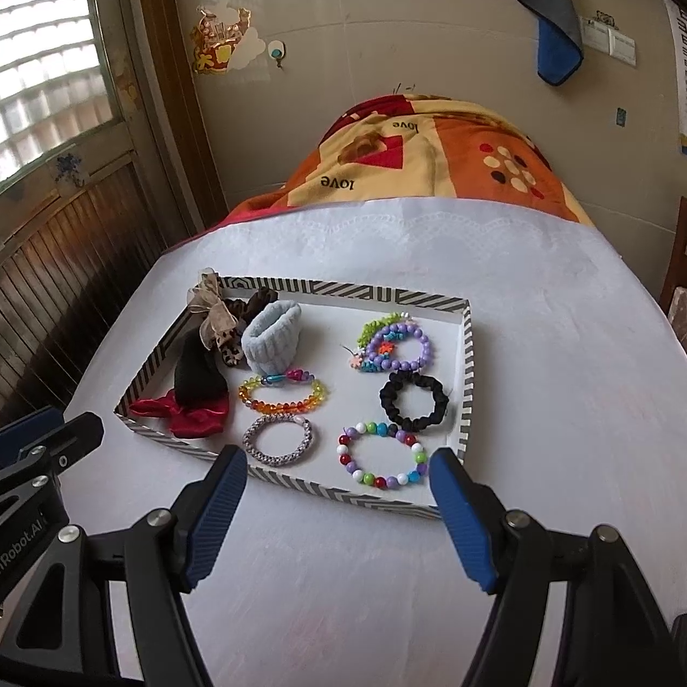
Query: open gripper how much for the black scrunchie seen at (396, 382) in cm? Don't use digits.
Result: Six centimetres.
Query: Tell me the distance between the camera and the white table cover seen at (324, 597). Answer in cm. Don't use digits.
Result: Twenty centimetres.
Query: depth of the striped tray seen at (423, 306)
Answer in cm. Don't use digits.
Result: Thirty-six centimetres.
Query: Estimate how far from the lens the black scrunchie seen at (396, 382) is. Answer in cm. Don't use digits.
Result: Thirty-one centimetres.
